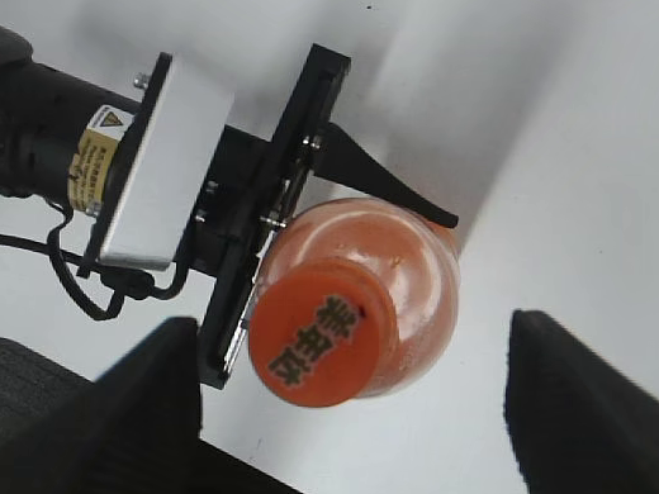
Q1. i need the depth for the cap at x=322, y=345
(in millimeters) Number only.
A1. 126

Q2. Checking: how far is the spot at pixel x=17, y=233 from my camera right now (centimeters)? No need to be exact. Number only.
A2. 42

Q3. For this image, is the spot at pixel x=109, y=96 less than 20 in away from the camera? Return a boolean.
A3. True

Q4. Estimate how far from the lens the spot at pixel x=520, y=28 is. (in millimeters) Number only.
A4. 339

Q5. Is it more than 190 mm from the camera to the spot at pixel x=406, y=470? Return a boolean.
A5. True

